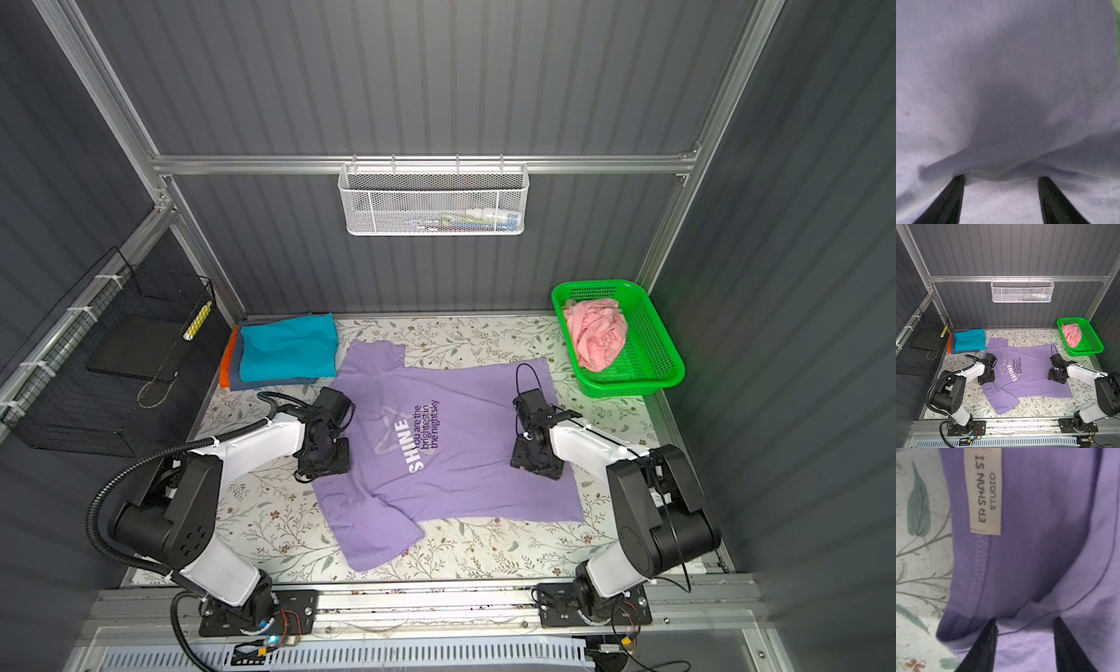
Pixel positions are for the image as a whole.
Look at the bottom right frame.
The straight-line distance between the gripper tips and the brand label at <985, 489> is 0.083 meters.
